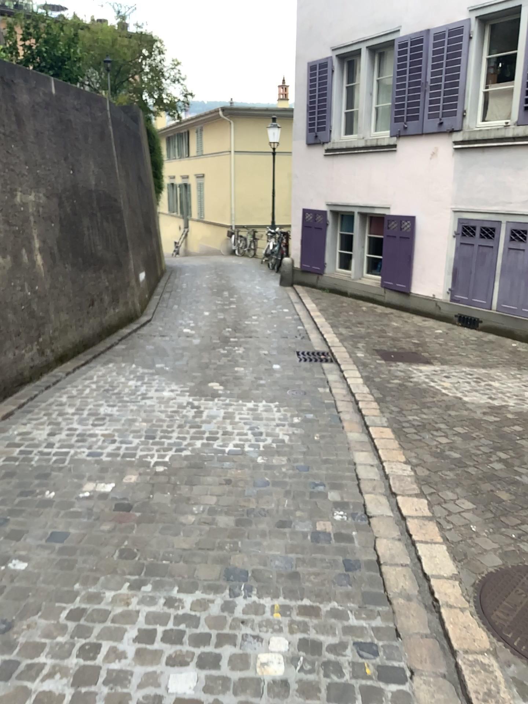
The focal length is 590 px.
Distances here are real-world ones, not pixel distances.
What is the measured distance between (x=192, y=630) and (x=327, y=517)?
1.05 metres

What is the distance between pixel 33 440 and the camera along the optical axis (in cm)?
381

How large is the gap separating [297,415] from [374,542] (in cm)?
174

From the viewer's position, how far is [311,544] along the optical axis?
9.02 feet

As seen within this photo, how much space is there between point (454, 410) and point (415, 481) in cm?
146

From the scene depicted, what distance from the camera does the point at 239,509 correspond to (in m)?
3.05

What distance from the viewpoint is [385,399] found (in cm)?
481

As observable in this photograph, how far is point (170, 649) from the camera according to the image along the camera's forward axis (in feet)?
6.74

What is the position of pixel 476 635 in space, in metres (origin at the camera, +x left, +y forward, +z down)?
(-0.77, 2.14, 1.05)

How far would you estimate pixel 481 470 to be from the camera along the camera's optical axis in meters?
3.56

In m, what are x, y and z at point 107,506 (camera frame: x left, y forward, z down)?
(0.79, 3.00, 0.82)

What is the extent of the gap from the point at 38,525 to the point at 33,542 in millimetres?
145

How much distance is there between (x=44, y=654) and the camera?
2.01 m

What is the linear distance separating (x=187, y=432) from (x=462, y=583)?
2.14 m

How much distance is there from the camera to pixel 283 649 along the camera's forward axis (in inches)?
81.8

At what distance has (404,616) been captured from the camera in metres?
2.28

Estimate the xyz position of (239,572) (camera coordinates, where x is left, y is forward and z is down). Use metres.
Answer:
(0.10, 2.51, 0.97)

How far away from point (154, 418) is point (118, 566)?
185 centimetres
